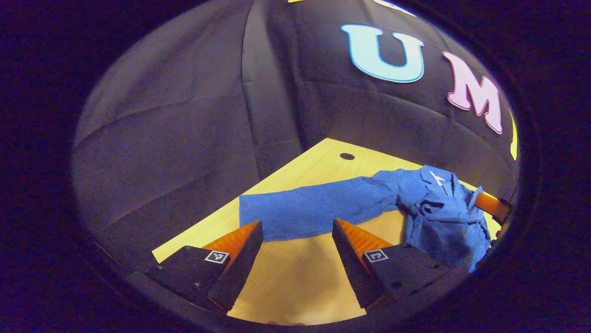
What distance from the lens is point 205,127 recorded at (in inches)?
19.24

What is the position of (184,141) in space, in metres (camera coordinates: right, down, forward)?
(-0.414, -0.110, 0.443)

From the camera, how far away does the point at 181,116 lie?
1.321ft

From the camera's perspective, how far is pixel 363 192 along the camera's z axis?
0.313m

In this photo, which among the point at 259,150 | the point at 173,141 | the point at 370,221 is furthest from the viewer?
the point at 259,150

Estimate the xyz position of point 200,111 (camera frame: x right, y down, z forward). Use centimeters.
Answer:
(-36.0, -23.6, 45.0)

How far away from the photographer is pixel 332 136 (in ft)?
2.108

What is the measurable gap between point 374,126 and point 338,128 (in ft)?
0.504

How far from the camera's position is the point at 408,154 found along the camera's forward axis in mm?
472

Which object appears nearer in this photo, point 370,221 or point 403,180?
point 370,221

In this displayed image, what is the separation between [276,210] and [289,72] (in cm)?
60.4

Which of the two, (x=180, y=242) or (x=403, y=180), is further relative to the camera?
(x=403, y=180)

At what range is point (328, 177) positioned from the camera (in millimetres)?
390

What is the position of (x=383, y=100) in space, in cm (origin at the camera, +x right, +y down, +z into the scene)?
(31.5, -26.9, 42.2)

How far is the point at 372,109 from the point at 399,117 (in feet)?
0.360

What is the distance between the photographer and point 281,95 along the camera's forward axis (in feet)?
1.947

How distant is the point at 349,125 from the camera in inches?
22.31

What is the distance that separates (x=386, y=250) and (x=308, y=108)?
2.153ft

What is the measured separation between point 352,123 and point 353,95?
0.433 feet

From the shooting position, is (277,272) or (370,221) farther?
(370,221)

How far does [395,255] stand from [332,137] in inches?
24.82

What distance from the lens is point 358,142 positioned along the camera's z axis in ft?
1.921

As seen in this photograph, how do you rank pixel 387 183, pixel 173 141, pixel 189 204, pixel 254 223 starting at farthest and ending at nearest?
pixel 189 204 → pixel 173 141 → pixel 387 183 → pixel 254 223
